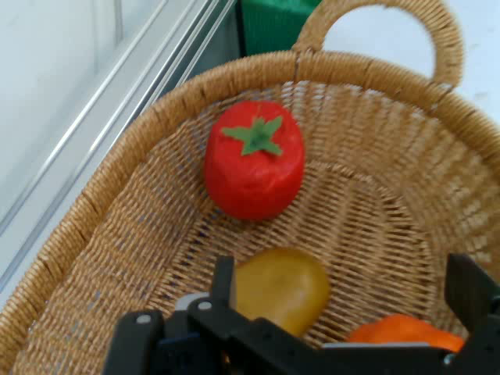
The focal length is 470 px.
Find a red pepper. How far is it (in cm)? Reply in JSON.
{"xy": [253, 158], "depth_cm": 28.5}
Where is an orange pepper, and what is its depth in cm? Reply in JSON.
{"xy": [399, 333], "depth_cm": 23.0}
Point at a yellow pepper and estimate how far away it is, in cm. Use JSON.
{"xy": [281, 287], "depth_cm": 25.4}
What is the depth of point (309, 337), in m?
0.293
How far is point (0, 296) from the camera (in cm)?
36.2
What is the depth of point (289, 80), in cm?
32.6
